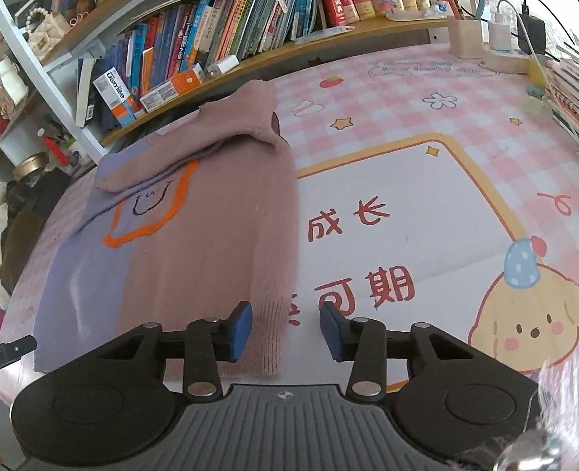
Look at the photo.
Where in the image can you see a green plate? No green plate in this image.
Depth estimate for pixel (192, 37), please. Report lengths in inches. 17.8
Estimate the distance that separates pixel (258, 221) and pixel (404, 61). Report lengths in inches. 14.5
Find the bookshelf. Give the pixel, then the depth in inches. (172, 50), 18.5 inches
